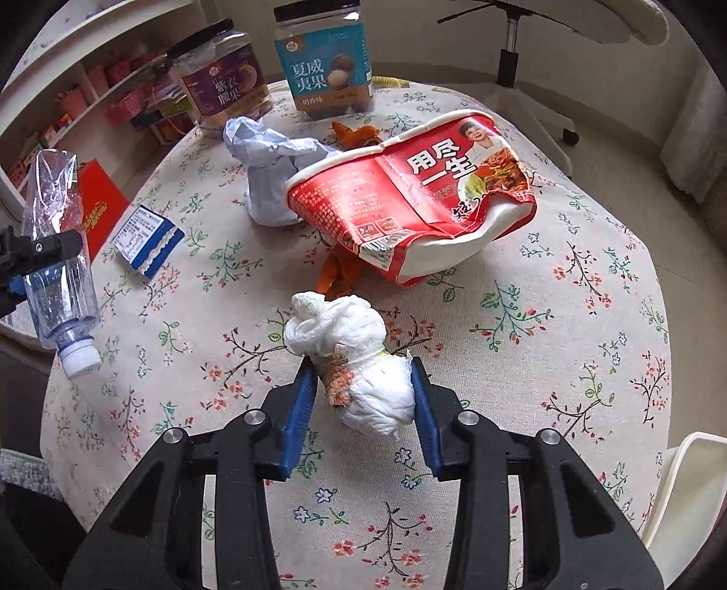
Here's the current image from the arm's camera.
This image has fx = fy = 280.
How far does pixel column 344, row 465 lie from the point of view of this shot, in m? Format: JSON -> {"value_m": 0.127}
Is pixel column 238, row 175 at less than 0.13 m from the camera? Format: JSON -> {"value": false}
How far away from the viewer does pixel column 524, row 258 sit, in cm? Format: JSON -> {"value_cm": 17.2}
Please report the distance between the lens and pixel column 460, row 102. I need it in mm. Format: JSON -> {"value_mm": 273}
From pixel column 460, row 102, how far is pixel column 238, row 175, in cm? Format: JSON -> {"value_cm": 27.9}
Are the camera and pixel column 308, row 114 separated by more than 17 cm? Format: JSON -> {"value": true}
